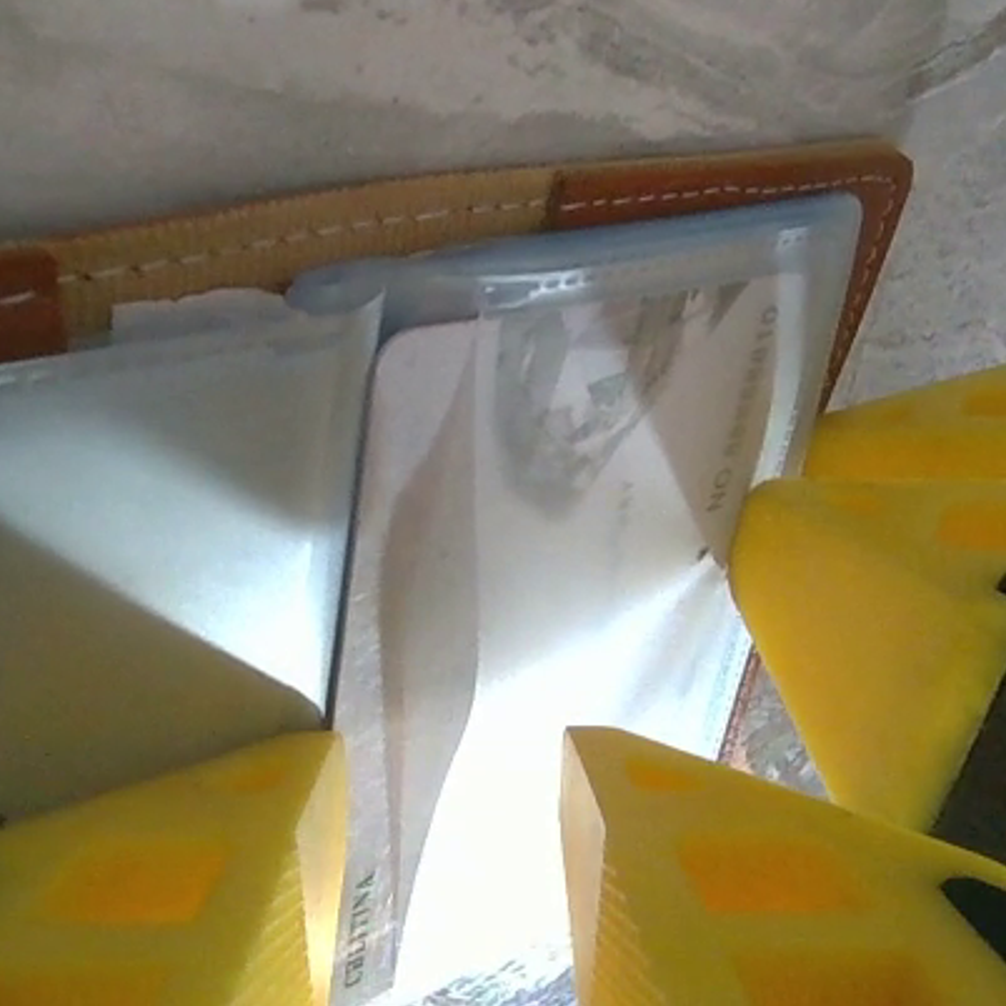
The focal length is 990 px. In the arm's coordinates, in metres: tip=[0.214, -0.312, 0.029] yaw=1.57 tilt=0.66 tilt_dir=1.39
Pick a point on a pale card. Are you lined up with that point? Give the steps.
Pale card: pixel (439, 536)
Where the gripper would land, going straight down: (424, 750)
Error right in the picture ≈ 0.003 m
Error up in the picture ≈ 0.026 m
Picture right, in the arm's axes = (cos(yaw), sin(yaw)) = (cos(1.57), sin(1.57)) = (0.001, 1.000)
Picture up, in the arm's axes = (-sin(yaw), cos(yaw)) = (-1.000, 0.001)
Move = error right · picture right + error up · picture up = 0.003 · (0.001, 1.000) + 0.026 · (-1.000, 0.001) = (-0.026, 0.003) m
Target = tip + move = (0.214, -0.312) + (-0.026, 0.003) = (0.188, -0.309) m
Length of the move = √((-0.026)² + 0.003²) = 0.026 m
Lined up (within 0.02 m)? 0.026 ≥ 0.02, so no
